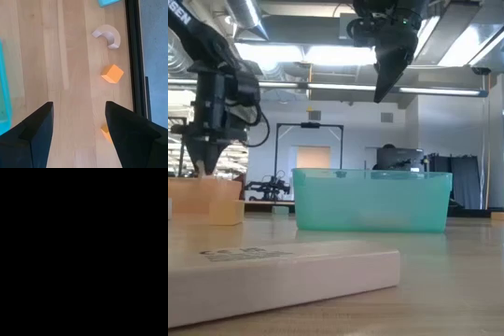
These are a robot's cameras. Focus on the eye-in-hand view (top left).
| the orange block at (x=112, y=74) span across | 4.0 centimetres |
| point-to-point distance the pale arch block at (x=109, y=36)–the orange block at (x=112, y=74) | 8.2 centimetres |
